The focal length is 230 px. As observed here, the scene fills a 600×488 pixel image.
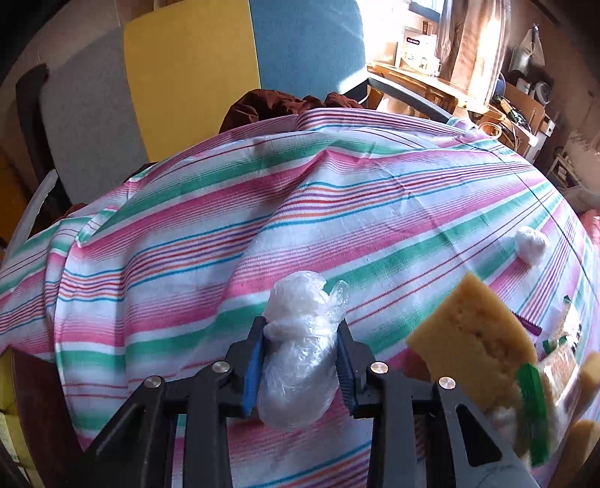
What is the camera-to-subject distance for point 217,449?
4.2 cm

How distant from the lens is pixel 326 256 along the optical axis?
0.16 m

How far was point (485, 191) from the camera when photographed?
0.22 m

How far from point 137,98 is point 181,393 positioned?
2.403 ft

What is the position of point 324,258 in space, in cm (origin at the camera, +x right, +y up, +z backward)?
(1.8, 0.3, -15.5)

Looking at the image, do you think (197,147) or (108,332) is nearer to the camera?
(108,332)

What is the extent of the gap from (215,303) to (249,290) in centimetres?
2.3

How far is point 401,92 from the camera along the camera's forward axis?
0.49 meters

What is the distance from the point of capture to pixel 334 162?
19.2cm

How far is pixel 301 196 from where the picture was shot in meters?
0.17

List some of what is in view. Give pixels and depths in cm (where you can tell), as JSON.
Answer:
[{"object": "striped cloth", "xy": [180, 240], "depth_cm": 16.1}, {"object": "small white wad", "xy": [530, 242]}, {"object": "yellow sponge", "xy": [472, 338], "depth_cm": 8.8}]

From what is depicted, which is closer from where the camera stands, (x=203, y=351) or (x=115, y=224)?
(x=203, y=351)

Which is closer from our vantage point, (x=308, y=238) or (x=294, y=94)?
(x=308, y=238)

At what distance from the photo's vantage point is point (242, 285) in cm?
13.2

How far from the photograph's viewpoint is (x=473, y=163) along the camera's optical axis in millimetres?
253

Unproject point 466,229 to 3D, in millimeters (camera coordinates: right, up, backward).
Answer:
(161, 31, -176)

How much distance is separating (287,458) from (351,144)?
0.25m

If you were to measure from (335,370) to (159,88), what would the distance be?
0.73m
